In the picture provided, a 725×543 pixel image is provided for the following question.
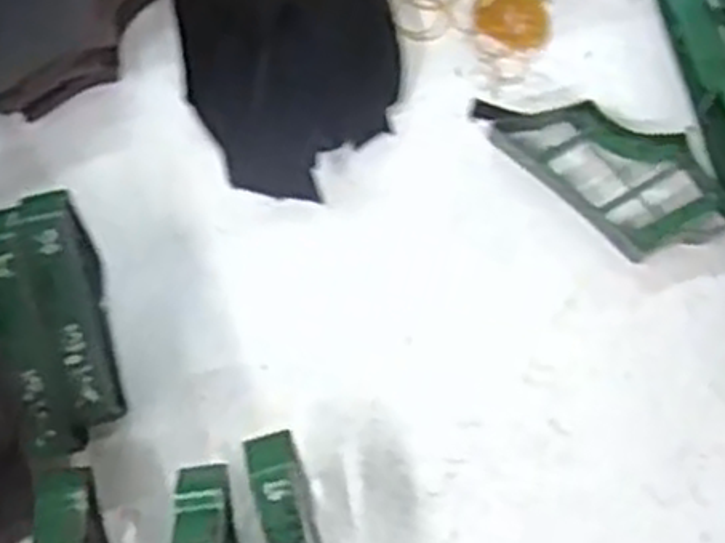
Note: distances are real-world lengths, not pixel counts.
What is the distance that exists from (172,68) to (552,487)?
446mm

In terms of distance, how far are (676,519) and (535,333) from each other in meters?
0.169

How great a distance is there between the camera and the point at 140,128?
90.8 cm

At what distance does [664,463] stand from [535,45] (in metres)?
0.358

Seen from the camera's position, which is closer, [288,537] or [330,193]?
[288,537]

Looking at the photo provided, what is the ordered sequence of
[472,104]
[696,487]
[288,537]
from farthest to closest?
[472,104] → [696,487] → [288,537]

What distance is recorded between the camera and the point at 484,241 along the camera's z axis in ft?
2.835

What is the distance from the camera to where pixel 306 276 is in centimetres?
86.7

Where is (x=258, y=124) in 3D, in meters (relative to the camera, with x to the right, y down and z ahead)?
(-0.077, -0.110, 0.834)

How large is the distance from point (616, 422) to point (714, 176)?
0.696 feet

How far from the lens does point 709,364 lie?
2.730 feet

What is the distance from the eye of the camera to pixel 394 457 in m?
0.821

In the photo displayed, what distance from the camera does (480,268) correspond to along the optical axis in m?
0.859

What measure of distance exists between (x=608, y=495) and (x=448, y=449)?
0.121 metres

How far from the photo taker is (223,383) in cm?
85.0

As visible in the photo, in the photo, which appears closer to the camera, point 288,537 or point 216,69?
point 288,537

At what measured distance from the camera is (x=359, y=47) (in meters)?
0.868

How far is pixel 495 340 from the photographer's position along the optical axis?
0.849m

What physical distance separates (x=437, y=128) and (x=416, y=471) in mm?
271

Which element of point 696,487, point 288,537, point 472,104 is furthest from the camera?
point 472,104

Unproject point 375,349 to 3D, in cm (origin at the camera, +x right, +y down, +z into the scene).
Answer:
(1.0, 5.8, 84.1)

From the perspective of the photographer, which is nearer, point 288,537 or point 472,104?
point 288,537

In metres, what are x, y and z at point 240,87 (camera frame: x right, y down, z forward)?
(-0.091, -0.139, 0.841)
